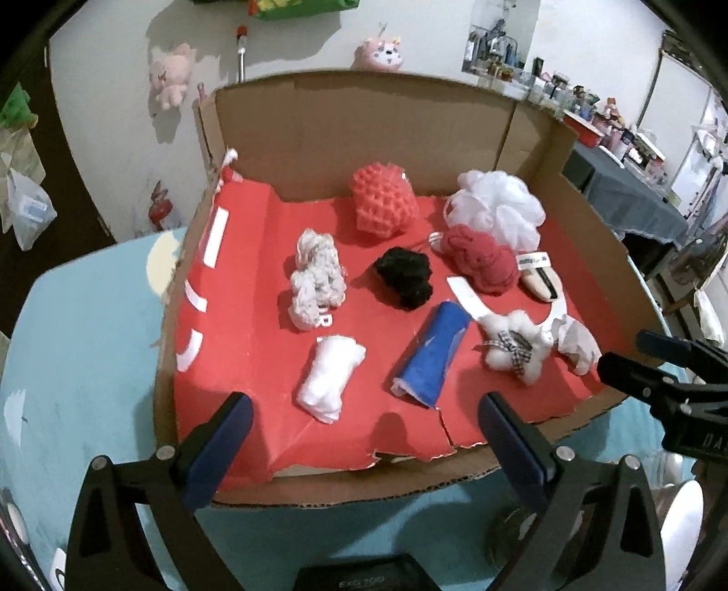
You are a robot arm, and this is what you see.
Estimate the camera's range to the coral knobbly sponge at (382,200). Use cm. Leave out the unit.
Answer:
20.0
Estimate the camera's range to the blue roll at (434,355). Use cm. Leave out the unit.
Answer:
16.4
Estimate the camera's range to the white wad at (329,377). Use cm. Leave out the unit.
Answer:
15.1
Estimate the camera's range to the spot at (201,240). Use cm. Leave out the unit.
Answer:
15.8
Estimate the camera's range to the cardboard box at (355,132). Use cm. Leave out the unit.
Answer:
21.0
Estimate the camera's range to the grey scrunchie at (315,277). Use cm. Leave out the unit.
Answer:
17.5
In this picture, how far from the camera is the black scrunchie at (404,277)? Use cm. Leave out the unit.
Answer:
18.0
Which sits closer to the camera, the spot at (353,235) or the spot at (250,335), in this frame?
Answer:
spot at (250,335)
